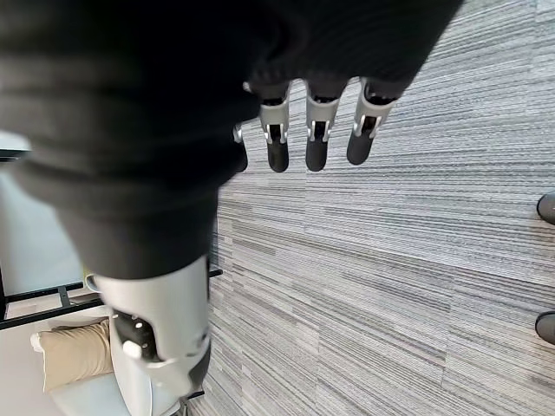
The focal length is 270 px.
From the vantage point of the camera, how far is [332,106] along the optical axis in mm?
121

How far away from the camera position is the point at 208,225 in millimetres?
72

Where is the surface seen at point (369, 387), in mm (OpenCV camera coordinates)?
(284, 449, 731)

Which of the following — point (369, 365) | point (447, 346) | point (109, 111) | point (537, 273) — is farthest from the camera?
point (369, 365)

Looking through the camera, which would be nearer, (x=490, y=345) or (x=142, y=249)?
(x=142, y=249)

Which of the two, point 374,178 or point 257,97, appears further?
point 374,178

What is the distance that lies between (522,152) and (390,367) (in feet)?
1.789

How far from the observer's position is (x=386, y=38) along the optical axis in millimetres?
61

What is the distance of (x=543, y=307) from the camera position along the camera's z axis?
461 mm

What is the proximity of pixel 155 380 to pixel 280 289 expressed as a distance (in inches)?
34.66

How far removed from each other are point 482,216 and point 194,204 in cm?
62.6

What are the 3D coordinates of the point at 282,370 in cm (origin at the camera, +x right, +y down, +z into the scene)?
(6.7, 54.8, 99.7)

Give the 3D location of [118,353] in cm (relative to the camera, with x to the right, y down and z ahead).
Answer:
(-73.0, 66.8, 137.3)

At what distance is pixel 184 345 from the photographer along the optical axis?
3.16 inches

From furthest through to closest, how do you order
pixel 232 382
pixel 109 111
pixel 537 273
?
1. pixel 232 382
2. pixel 537 273
3. pixel 109 111

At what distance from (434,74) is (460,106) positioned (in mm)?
85

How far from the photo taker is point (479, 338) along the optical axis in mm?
534

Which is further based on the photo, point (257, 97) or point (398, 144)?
point (398, 144)

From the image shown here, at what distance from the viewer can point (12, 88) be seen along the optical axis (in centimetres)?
4.7

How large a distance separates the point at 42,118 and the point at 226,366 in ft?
4.753

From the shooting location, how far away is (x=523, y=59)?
0.449 meters

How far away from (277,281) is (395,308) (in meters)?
0.416

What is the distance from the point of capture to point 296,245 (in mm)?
887
